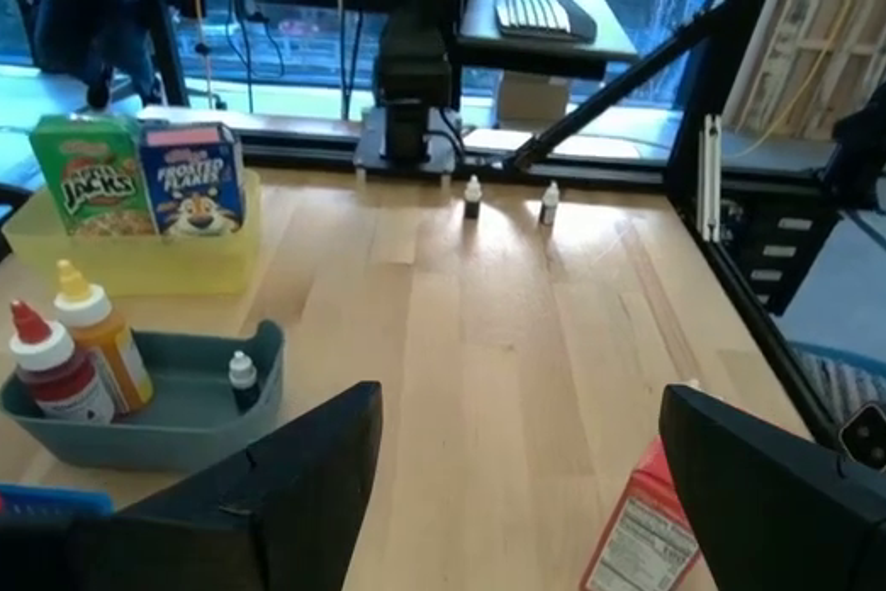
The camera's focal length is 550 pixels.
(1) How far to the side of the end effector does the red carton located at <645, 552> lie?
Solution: The off-center distance of the red carton located at <645, 552> from the gripper centerline is 0.077 metres to the right.
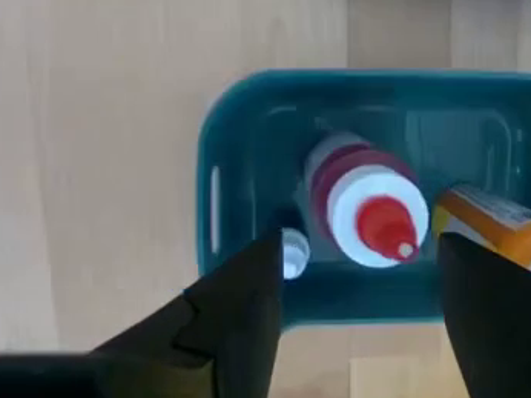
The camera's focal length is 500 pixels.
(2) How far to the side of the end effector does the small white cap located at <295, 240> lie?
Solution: The off-center distance of the small white cap located at <295, 240> from the gripper centerline is 0.020 metres to the left.
